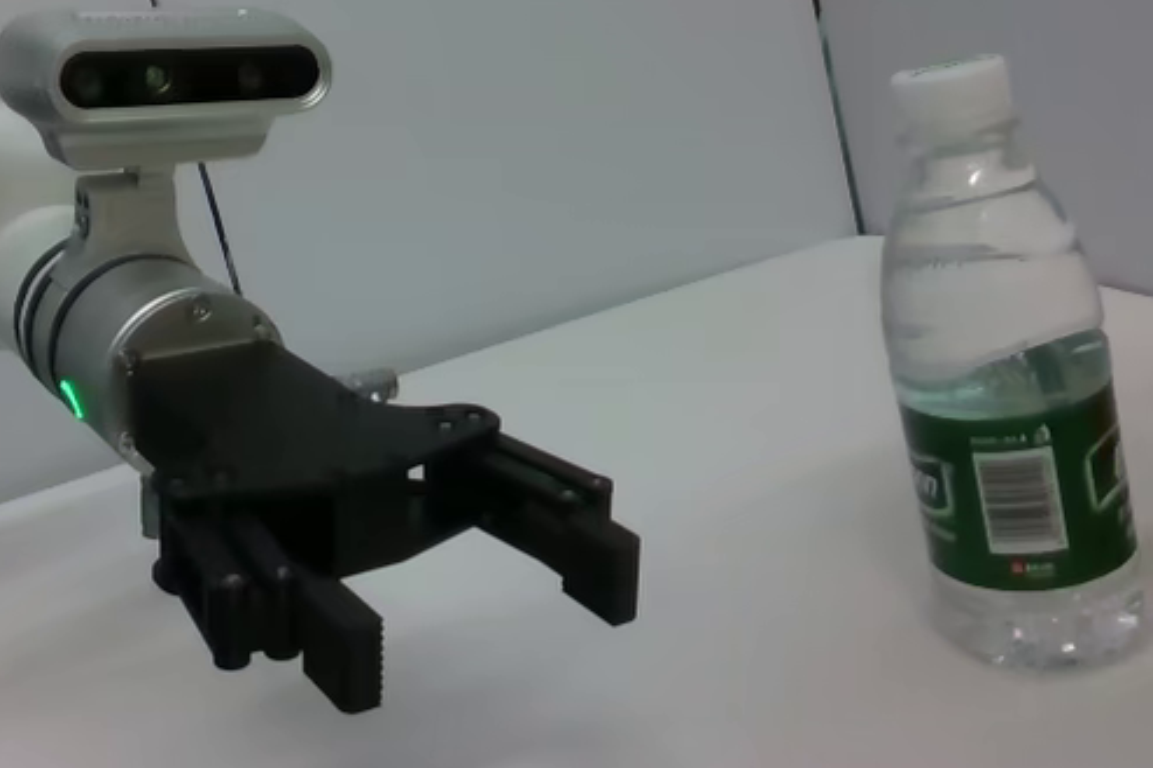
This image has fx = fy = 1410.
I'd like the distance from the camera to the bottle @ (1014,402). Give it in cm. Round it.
~40 cm.
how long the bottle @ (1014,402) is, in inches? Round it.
~7 in.
